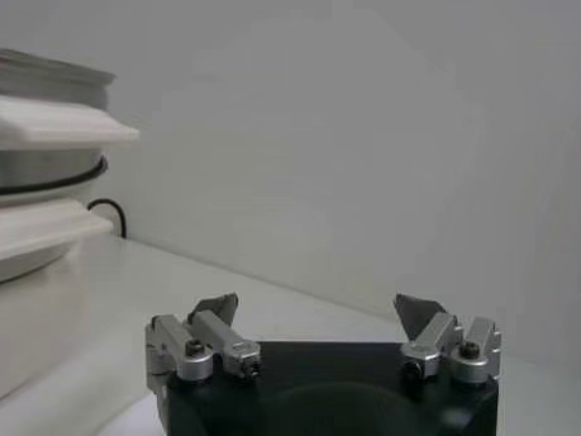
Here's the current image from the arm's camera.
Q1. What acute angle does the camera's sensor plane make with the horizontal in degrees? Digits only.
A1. 75

